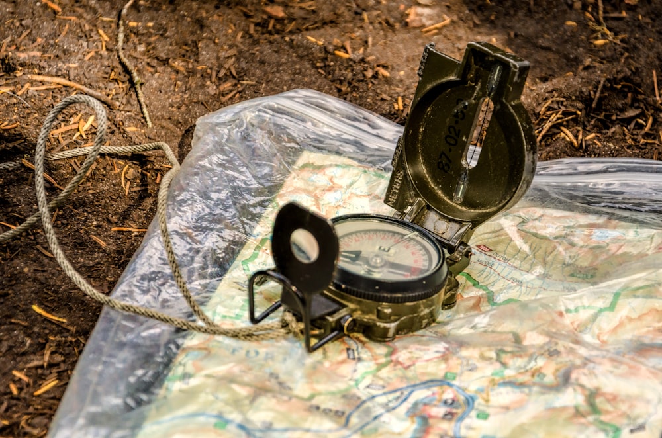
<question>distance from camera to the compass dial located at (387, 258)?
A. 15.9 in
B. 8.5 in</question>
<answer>A</answer>
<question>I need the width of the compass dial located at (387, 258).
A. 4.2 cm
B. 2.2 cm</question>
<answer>A</answer>
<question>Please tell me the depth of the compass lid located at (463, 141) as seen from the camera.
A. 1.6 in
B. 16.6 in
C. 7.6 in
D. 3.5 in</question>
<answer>B</answer>
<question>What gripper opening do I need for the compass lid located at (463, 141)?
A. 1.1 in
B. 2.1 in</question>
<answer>B</answer>
